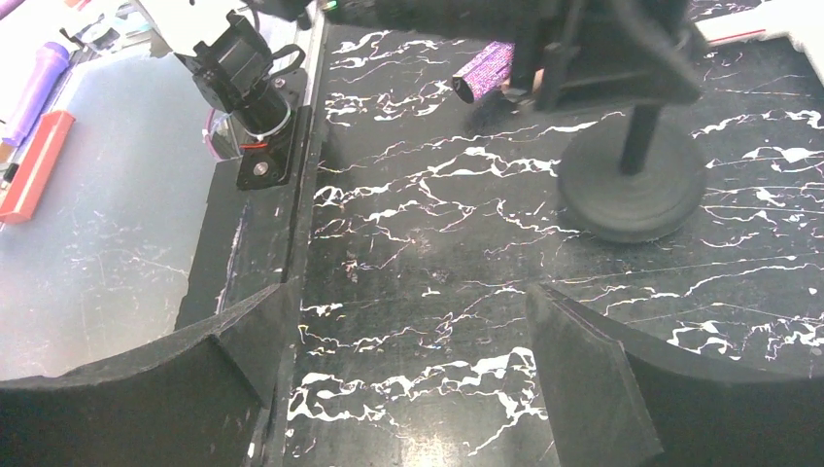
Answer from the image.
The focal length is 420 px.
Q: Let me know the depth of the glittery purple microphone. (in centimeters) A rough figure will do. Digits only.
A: 43
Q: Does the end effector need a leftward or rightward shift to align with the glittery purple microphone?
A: right
